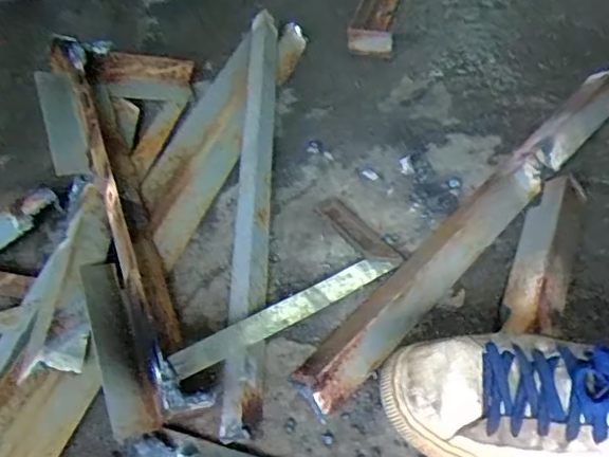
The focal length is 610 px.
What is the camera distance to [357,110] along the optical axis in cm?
77.7

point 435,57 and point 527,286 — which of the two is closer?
point 527,286

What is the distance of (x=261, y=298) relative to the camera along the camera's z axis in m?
0.590

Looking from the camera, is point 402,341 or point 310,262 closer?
point 402,341

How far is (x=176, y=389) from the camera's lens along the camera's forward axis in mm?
484

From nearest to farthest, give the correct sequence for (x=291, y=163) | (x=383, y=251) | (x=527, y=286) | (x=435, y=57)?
(x=527, y=286), (x=383, y=251), (x=291, y=163), (x=435, y=57)

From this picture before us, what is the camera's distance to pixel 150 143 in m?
0.739

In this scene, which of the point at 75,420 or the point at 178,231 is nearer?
the point at 75,420

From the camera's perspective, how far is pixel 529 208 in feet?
2.154

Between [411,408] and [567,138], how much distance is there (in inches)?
16.47

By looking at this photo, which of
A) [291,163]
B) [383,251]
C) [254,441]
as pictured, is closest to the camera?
[254,441]

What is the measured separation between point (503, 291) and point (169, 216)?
1.154 ft

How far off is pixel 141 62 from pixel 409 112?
35.6cm

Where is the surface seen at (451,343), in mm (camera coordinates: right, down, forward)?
(108, 84, 447)

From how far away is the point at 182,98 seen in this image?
81.4cm

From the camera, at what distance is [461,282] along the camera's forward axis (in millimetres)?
597

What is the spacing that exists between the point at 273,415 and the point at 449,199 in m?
0.302

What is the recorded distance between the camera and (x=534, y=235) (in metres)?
0.635

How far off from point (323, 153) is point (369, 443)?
1.153 ft

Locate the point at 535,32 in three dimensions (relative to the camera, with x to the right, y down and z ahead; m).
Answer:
(0.325, -0.276, 0.863)

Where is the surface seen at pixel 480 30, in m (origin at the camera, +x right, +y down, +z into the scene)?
(0.250, -0.281, 0.870)

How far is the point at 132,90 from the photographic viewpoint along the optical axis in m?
0.792

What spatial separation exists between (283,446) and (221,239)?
9.46 inches
